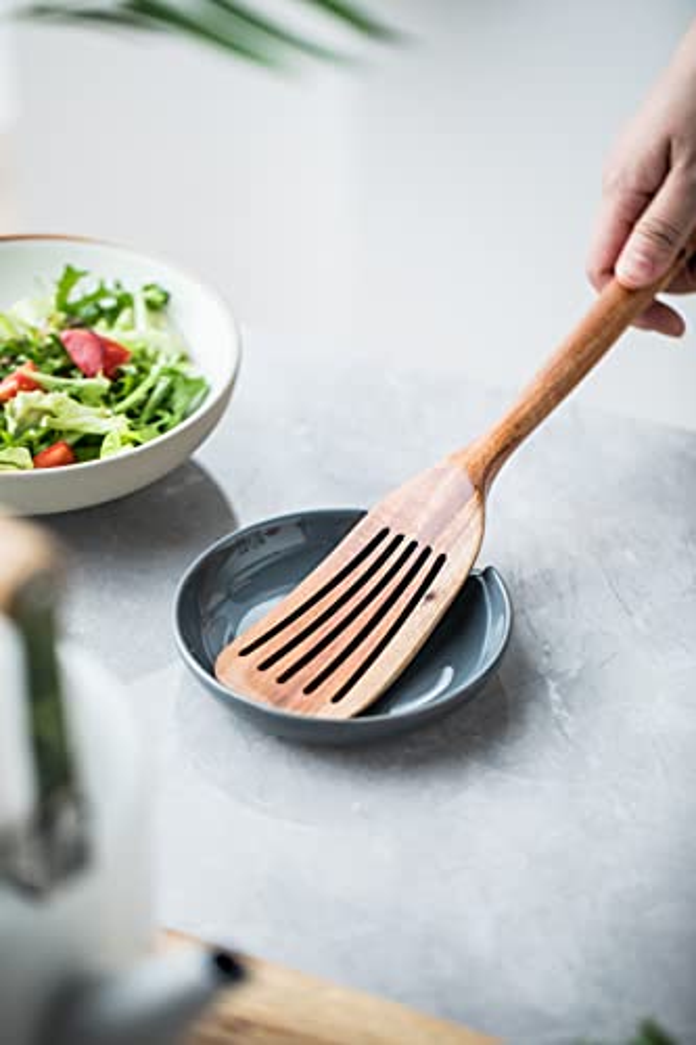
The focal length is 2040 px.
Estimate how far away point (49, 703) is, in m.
0.538
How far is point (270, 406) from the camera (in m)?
0.944
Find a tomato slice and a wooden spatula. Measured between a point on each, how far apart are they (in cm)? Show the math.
Tomato slice: pixel (95, 352), depth ≈ 89.3 cm
Wooden spatula: pixel (408, 552), depth ≈ 81.5 cm
Offset in the image plane ≈ 16.0 cm
Depth offset = 89.3 − 81.5 = 7.8 cm
Distance = √(offset in the image plane² + depth offset²) = √(16.0² + 7.8²) = 17.8 cm
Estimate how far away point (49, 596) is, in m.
0.523
